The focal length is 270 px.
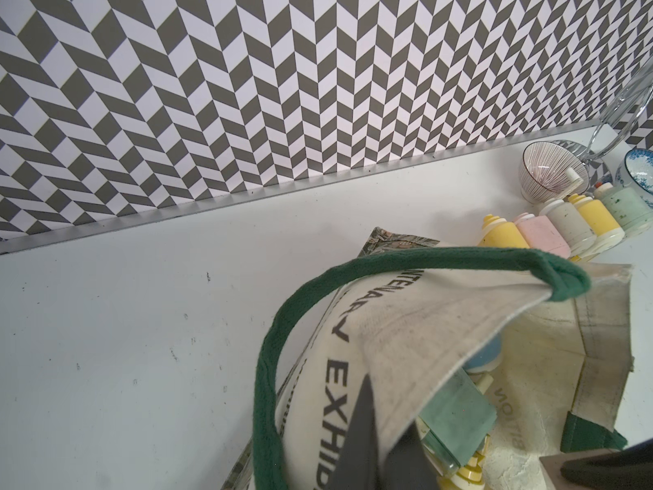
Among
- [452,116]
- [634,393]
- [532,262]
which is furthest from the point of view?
[452,116]

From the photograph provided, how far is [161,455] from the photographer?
0.308m

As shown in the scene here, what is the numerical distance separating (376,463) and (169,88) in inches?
16.49

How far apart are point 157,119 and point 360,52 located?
280 mm

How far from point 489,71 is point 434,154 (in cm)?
16.6

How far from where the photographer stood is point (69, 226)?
0.455 metres

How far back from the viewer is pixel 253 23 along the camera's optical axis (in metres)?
0.327

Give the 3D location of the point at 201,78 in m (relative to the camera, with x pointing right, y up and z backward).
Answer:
(-0.148, 0.187, -0.356)

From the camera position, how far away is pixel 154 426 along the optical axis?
32.1 cm

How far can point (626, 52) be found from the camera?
531 millimetres

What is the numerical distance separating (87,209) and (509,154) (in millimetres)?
825

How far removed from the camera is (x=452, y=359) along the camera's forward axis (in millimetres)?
72

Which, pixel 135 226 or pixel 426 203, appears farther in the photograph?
pixel 426 203

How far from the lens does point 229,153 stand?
1.460 ft

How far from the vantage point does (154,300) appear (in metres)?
0.397

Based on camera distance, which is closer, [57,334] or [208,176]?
[57,334]

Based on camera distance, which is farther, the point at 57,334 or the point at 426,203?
the point at 426,203

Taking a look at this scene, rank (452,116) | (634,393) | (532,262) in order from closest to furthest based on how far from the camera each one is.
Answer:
1. (532,262)
2. (634,393)
3. (452,116)

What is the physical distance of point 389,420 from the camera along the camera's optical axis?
0.220 ft

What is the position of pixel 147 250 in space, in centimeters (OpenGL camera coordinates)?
(-26.0, -0.9, -43.8)

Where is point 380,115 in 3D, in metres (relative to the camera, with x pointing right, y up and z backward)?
(0.097, 0.208, -0.471)

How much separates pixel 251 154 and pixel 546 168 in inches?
22.38

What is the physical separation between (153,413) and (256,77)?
15.62 inches
